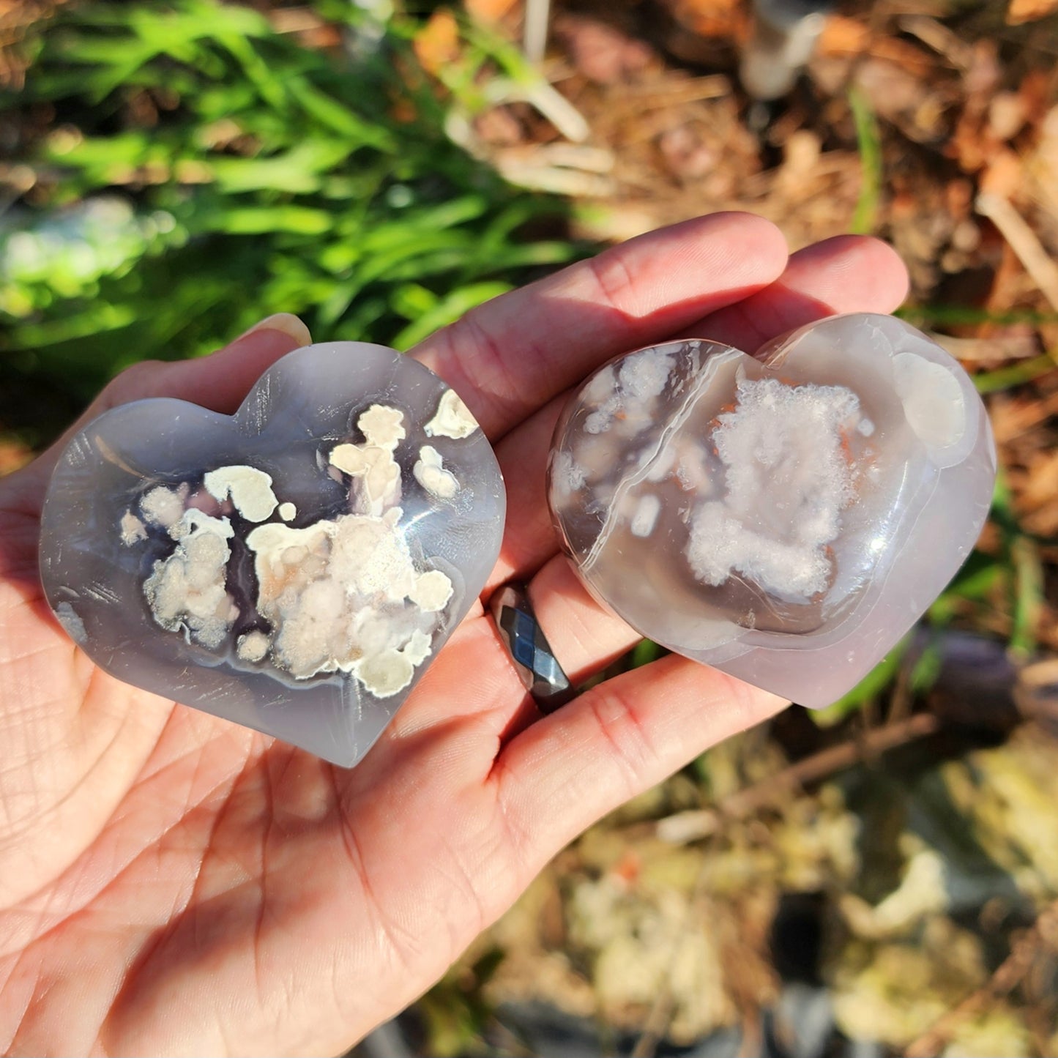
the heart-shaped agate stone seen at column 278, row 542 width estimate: 7.0 cm
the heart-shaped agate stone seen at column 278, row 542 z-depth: 20.7 cm
